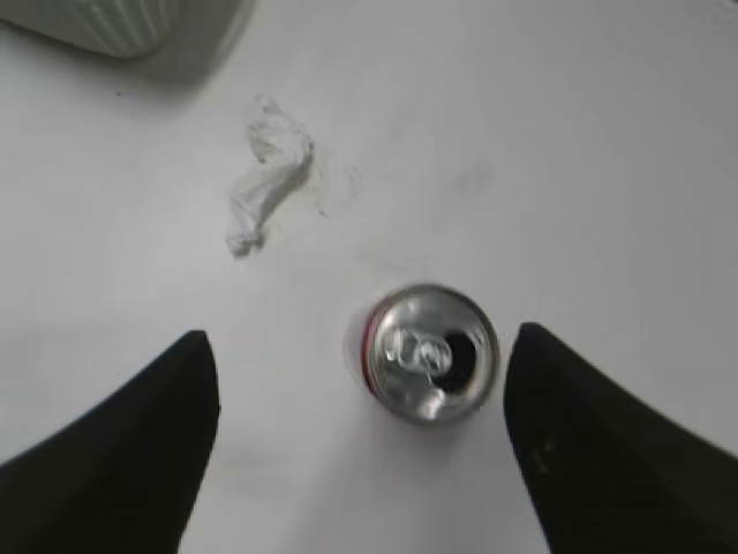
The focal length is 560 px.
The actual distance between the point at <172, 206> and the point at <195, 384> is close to 277 millimeters.
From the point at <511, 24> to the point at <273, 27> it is 165 millimeters.
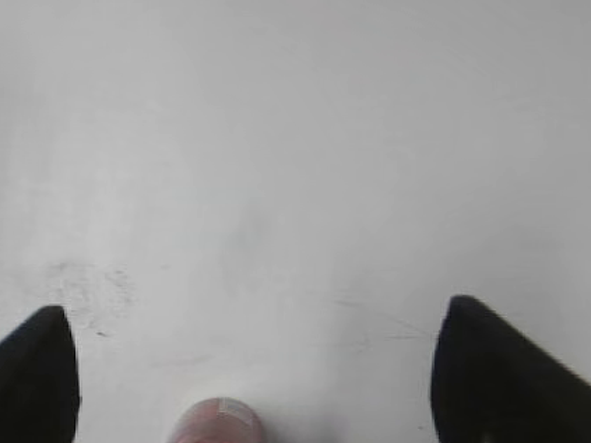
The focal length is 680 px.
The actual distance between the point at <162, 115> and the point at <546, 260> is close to 243 millimeters.
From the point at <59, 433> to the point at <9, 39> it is 356 millimeters.
